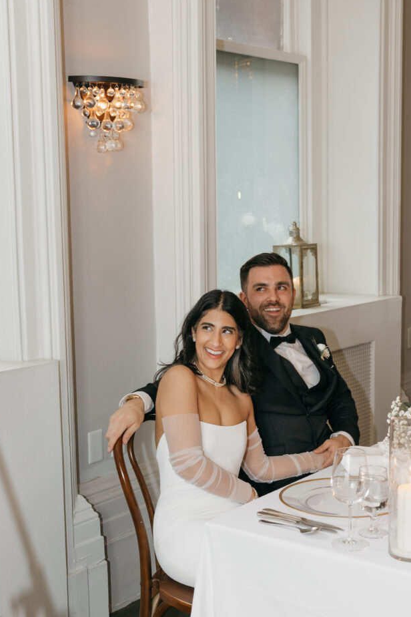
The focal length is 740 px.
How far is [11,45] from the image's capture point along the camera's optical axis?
216 cm

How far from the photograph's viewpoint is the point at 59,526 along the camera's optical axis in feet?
7.52

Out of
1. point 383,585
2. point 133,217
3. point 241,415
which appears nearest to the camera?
point 383,585

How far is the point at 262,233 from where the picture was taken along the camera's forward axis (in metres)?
3.67

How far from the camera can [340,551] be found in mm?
1407

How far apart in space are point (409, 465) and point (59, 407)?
47.7 inches

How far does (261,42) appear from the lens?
3696 millimetres

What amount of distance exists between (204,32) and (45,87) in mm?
753

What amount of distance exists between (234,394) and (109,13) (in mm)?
1385

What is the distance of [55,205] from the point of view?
2.25 meters

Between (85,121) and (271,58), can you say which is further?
(271,58)

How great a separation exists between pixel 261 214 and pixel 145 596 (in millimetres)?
2095

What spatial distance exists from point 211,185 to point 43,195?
74 centimetres

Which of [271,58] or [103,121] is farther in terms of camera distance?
[271,58]

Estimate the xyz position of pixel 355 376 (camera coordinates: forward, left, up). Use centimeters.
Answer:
(374, -76, -35)

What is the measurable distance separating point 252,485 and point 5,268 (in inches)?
39.9

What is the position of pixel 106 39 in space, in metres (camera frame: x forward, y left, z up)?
(2.55, 0.34, 0.92)

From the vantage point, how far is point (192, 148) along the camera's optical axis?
268cm

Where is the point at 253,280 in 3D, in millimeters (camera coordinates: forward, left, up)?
(2612, -170, 100)

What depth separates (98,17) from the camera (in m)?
2.52

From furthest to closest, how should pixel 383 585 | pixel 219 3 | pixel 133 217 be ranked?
pixel 219 3
pixel 133 217
pixel 383 585

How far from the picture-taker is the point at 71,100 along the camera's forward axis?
2430 mm

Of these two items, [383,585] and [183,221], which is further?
[183,221]
